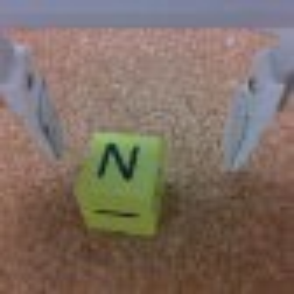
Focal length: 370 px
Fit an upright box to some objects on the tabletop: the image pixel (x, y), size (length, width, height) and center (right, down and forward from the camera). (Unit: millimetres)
1. yellow cube: [120, 183]; [36, 35, 34]; [-10, 19, 179] mm

